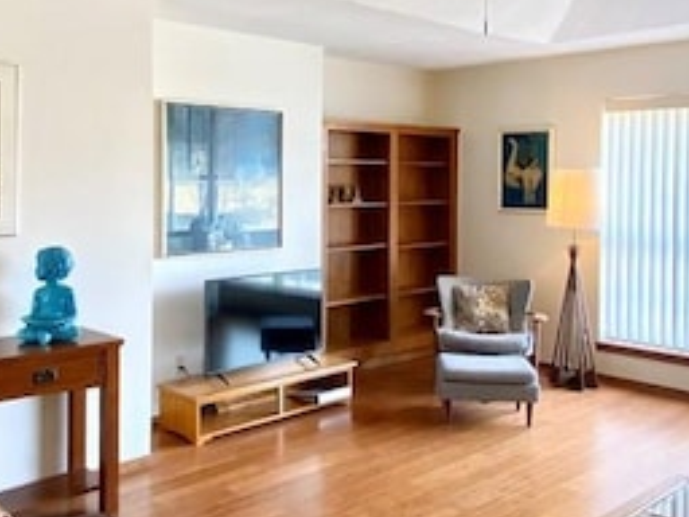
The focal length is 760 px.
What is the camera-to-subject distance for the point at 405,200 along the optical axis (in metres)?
6.30

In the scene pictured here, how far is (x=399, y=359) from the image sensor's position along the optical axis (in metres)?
6.18

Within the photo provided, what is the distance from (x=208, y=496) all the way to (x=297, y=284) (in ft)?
5.31

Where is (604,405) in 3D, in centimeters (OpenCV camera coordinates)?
(166, 92, 513)

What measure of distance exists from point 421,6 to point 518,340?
7.20 ft

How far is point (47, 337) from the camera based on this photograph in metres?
3.21

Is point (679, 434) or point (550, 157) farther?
point (550, 157)

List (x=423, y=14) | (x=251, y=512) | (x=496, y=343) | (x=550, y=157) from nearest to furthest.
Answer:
(x=251, y=512), (x=423, y=14), (x=496, y=343), (x=550, y=157)

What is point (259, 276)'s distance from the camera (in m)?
4.66

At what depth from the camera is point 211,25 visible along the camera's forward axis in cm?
446

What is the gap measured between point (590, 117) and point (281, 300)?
106 inches

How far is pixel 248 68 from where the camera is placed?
476cm

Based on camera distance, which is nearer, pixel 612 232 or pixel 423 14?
pixel 423 14

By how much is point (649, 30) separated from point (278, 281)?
9.19 ft

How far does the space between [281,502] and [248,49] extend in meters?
2.75

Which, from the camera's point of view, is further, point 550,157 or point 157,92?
point 550,157

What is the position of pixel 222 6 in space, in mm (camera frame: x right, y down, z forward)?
(-669, -1367, 3961)

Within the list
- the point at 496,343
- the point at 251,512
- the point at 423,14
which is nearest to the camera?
the point at 251,512

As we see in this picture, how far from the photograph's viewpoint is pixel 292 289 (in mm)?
4788

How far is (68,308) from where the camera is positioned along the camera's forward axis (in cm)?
329

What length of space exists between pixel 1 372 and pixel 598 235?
4277mm

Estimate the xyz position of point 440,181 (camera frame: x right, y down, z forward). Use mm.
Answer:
(797, -681, 6512)

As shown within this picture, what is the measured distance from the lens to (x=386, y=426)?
15.0 ft
